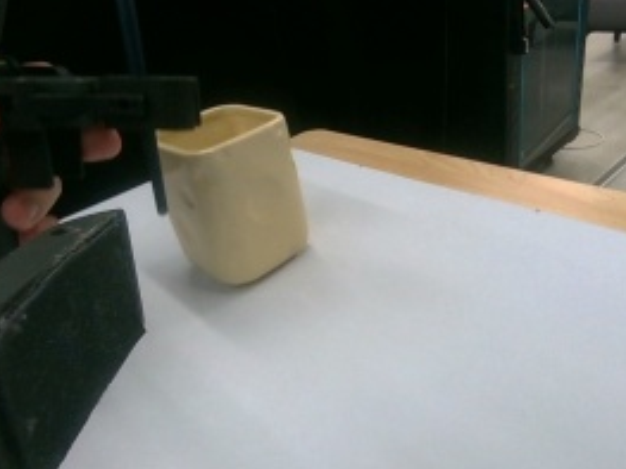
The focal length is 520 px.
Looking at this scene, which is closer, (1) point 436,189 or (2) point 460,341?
(2) point 460,341

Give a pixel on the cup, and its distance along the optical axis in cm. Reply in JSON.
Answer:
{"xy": [232, 194], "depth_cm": 35.2}

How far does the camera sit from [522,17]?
143.1cm

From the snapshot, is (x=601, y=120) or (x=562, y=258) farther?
(x=601, y=120)

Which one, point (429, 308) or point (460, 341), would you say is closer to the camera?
point (460, 341)

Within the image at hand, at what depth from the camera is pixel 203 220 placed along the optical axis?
14.21 inches

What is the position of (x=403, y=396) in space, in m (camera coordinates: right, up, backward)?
(0.049, -0.087, -0.274)

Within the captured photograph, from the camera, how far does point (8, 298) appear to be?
0.067 meters

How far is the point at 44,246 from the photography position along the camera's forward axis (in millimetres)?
81

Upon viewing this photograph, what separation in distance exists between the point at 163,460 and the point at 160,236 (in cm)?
25.5

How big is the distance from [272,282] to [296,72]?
3.027 feet

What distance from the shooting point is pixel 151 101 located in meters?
0.239

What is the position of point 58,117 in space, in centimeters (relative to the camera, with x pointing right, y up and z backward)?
(-10.9, 5.0, -23.4)

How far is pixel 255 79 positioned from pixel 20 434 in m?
1.122

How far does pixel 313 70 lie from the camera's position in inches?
49.73

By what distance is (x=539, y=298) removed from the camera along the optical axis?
319 millimetres

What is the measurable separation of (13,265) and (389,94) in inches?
58.03

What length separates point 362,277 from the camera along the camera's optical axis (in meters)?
0.377

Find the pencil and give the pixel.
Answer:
(136, 67)
